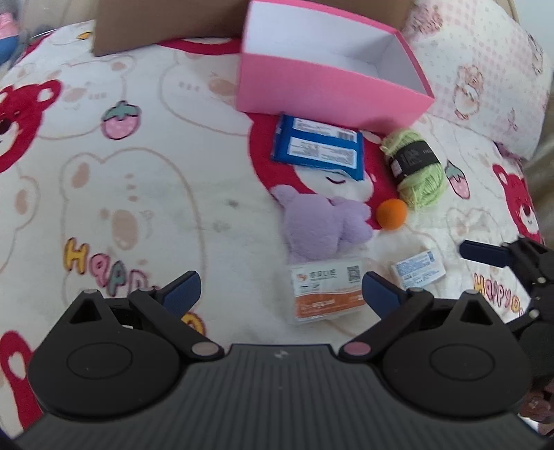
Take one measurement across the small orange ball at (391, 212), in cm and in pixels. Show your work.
Real size ≈ 4.0 cm
Opposite edges: (391, 198), (391, 230)
Apparent size = 230 - 198 = 32 px
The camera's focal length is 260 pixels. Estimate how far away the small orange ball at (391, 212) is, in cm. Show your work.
Distance = focal length · real size / apparent size = 260 · 4.0 / 32 = 32.5 cm
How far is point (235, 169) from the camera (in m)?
0.30
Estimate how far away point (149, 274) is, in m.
0.23
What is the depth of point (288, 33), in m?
0.39
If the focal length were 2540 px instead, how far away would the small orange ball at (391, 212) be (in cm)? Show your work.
Distance = focal length · real size / apparent size = 2540 · 4.0 / 32 = 317.5 cm
